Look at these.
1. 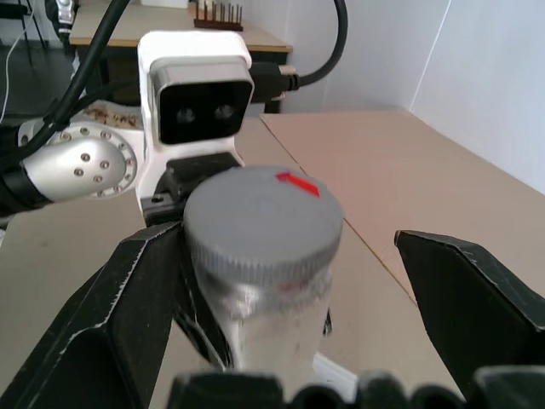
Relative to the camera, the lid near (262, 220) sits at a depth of 9.9 centimetres.
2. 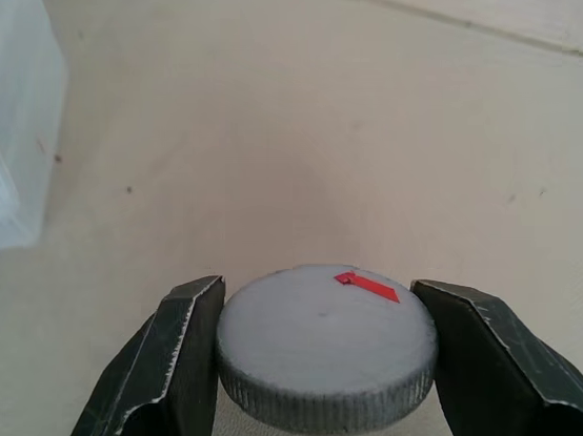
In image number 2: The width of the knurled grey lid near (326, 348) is 4.2 centimetres.
